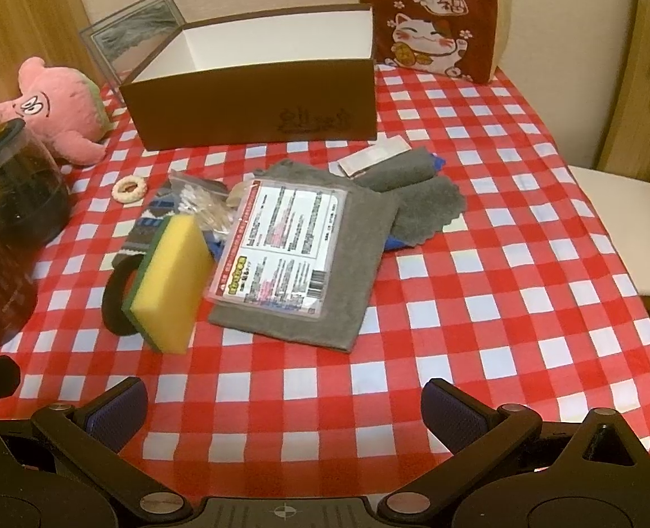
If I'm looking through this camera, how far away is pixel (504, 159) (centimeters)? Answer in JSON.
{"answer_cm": 48.3}
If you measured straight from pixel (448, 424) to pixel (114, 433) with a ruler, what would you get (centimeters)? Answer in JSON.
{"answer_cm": 9.5}
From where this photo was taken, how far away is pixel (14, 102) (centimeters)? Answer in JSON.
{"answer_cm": 46.9}
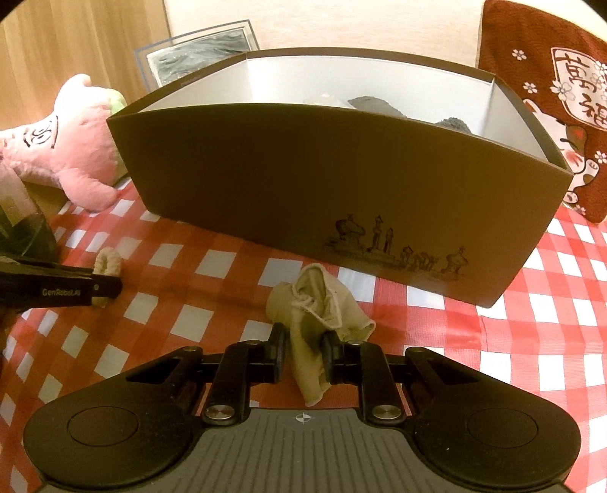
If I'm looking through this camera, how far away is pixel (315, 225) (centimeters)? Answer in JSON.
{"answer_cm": 18.4}
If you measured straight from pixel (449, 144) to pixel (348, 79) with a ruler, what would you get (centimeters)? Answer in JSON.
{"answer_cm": 26.8}
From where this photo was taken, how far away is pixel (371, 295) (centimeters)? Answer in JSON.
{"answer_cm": 18.9}
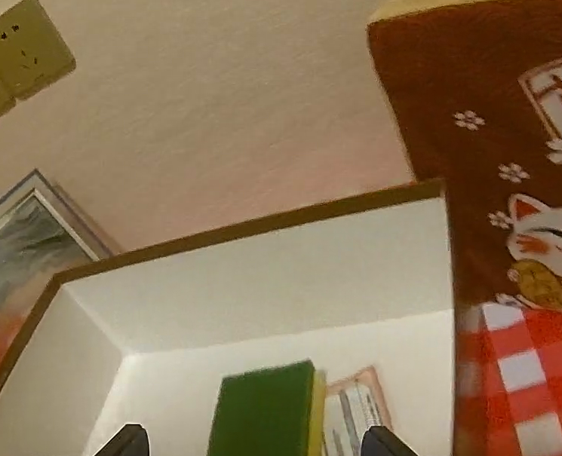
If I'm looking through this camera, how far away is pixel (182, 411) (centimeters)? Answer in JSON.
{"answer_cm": 43.6}
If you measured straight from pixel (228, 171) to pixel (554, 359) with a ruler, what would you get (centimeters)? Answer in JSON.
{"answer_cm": 36.9}
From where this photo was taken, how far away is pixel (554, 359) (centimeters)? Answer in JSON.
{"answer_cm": 33.2}
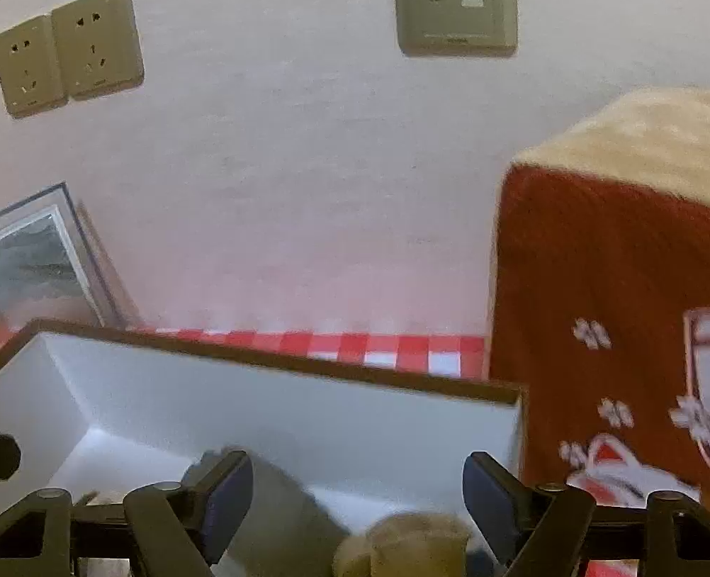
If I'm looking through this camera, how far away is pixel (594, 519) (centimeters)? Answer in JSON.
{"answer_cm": 7.8}
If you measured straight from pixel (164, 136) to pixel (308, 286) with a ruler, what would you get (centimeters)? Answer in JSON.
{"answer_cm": 18.5}
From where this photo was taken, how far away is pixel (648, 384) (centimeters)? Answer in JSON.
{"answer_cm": 19.4}
